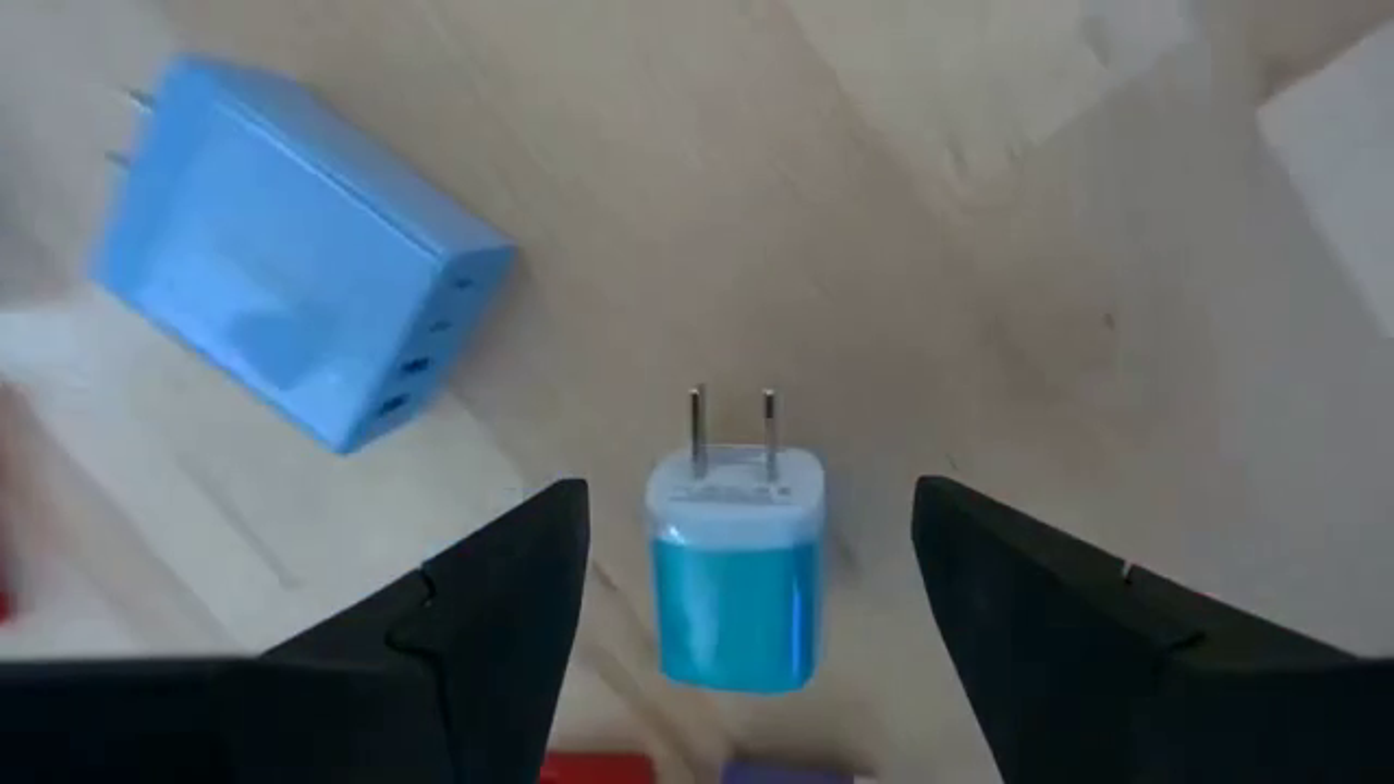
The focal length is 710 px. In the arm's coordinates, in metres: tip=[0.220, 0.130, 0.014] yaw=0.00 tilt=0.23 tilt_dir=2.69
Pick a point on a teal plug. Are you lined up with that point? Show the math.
Teal plug: pixel (737, 571)
Going straight down, the gripper lands at: (764, 505)
Gap right in the image ≈ -0.003 m
Gap up in the image ≈ -0.011 m
Image right, in the arm's axes = (cos(yaw), sin(yaw)) = (cos(0.00), sin(0.00)) = (1.000, 0.000)
Image up, in the arm's axes = (-sin(yaw), cos(yaw)) = (0.000, 1.000)
Move = gap right × image right + gap up × image up = -0.003 × (1.000, 0.000) + (-0.011) × (0.000, 1.000) = (-0.003, -0.011) m
Goal = tip + move = (0.220, 0.130) + (-0.003, -0.011) = (0.217, 0.119) m
Distance to move = √((-0.003)² + (-0.011)²) = 0.011 m
Lined up (within 0.02 m)? 0.011 < 0.02, so yes
